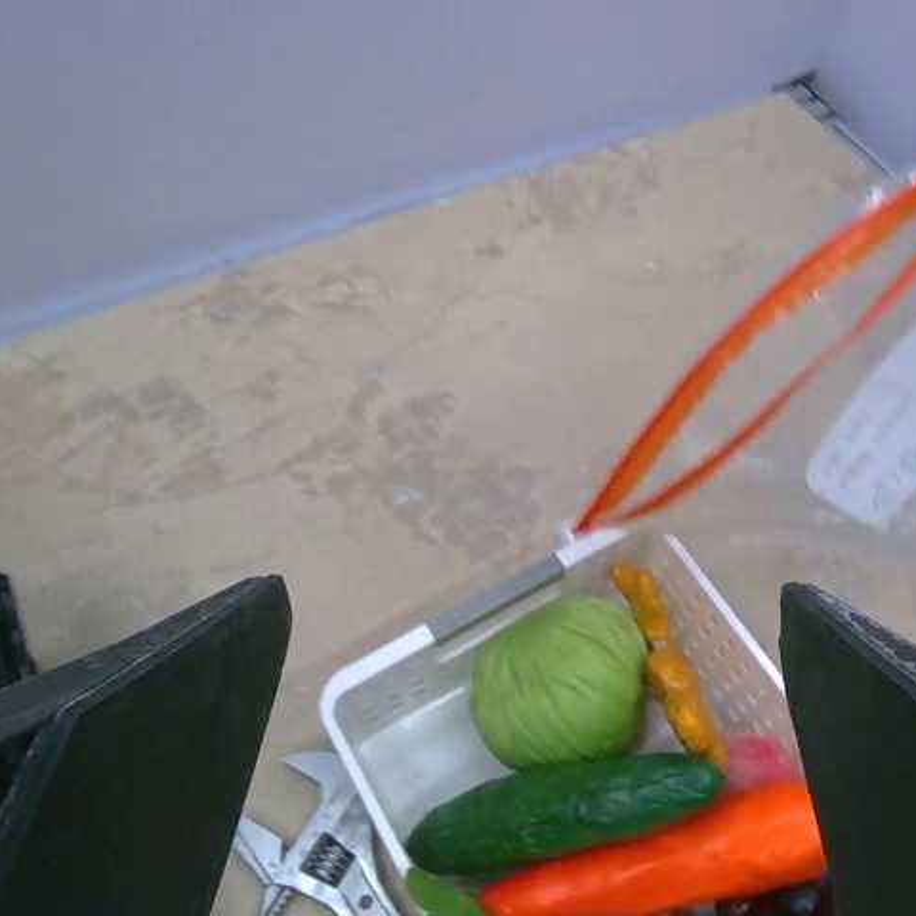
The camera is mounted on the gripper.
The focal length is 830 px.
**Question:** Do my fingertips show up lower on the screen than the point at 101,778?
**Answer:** No.

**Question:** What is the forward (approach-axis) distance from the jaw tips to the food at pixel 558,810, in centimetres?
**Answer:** I'd say 5.1 centimetres.

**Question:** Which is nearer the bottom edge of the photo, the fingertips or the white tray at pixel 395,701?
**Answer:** The white tray at pixel 395,701 is nearer the bottom of the photo than the fingertips.

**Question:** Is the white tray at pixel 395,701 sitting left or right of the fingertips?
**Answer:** For the white tray at pixel 395,701, it's left.

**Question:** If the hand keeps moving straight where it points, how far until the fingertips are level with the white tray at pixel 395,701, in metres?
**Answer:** That'd be 0.122 metres.

